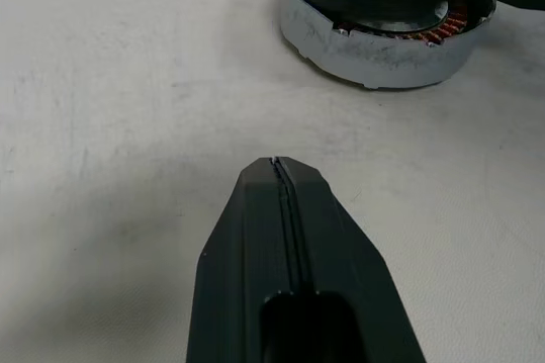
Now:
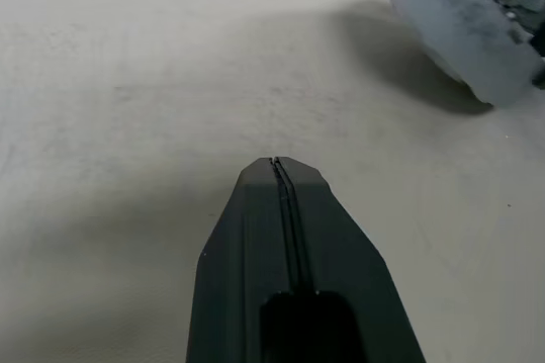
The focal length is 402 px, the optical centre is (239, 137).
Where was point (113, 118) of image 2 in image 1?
[176, 116]
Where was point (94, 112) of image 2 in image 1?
[156, 111]
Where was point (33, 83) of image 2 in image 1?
[93, 85]
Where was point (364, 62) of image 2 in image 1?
hidden
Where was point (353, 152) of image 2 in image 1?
[414, 135]
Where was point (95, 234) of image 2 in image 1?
[178, 231]
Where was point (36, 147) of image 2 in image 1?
[108, 149]
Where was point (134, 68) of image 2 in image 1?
[188, 63]
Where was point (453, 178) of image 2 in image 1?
[518, 156]
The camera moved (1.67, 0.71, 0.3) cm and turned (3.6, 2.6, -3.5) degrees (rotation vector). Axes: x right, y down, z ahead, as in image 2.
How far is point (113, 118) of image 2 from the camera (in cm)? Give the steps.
In image 1: (176, 116)
Lens distortion: small
Without the rotation = (176, 116) rotated by (-3.6, -2.6, 3.5) degrees = (158, 137)
Parallax in x = 158 - 113 = 45 px
Pixels from centre = 158 - 239 = -81 px
Depth = (focal length × move right - pixels from centre × move ahead) / parallax = (402 × 1.67 - (-81) × 0.3) / 45 = (671.34 - (-24.3)) / 45 = 695.64 / 45 = 15.5 cm
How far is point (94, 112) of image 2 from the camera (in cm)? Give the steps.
In image 1: (156, 111)
Lens distortion: small
Without the rotation = (156, 111) rotated by (-3.6, -2.6, 3.5) degrees = (138, 131)
Parallax in x = 138 - 94 = 44 px
Pixels from centre = 138 - 239 = -101 px
Depth = (focal length × move right - pixels from centre × move ahead) / parallax = (402 × 1.67 - (-101) × 0.3) / 44 = (671.34 - (-30.3)) / 44 = 701.64 / 44 = 15.9 cm
